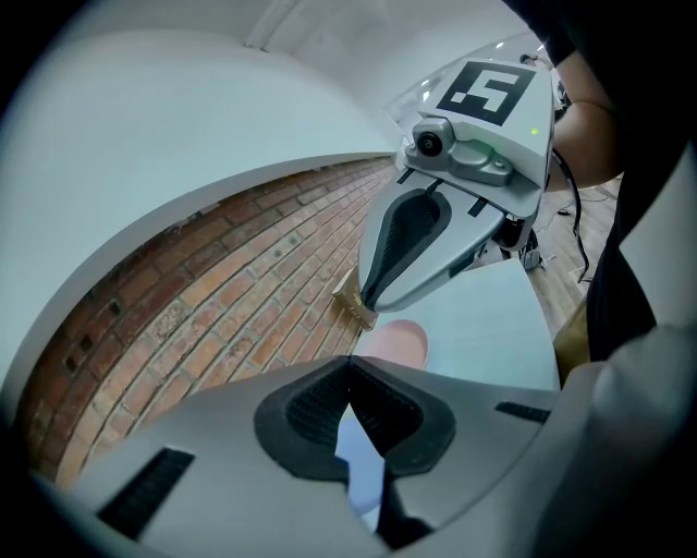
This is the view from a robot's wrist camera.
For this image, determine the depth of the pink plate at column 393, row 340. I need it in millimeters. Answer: Roughly 532 millimeters
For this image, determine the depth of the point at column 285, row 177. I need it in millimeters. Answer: Roughly 660 millimeters
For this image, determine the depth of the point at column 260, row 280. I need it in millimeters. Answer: Roughly 474 millimeters
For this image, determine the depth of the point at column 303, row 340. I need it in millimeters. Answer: Roughly 513 millimeters
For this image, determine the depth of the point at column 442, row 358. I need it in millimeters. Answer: Roughly 382 millimeters
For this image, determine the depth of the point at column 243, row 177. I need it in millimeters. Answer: Roughly 390 millimeters
